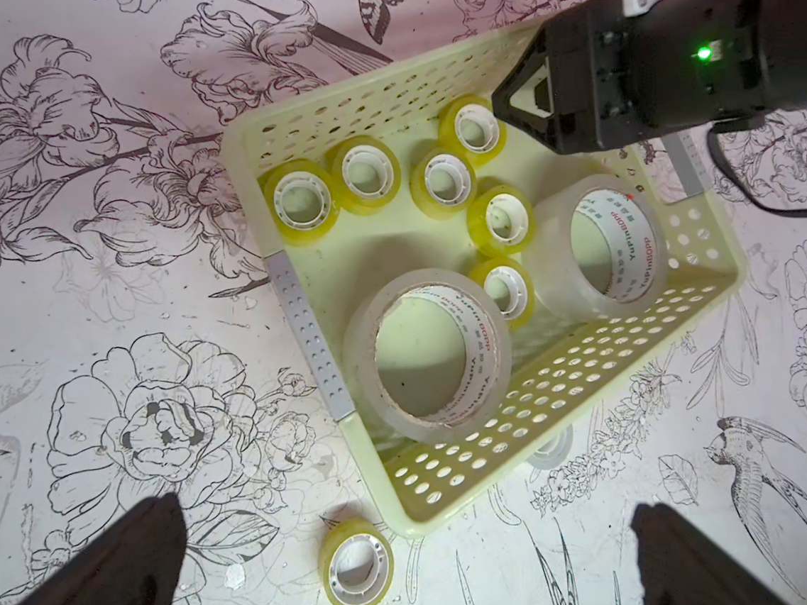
Q1. distance left right from fingers to the storage box at 522,401, in mm? No need to be exact.
A1. right 72

Q2. Quick check: fingertips to the storage box at 522,401, along the approach axis, how far, in mm? No need to be exact.
A2. 166

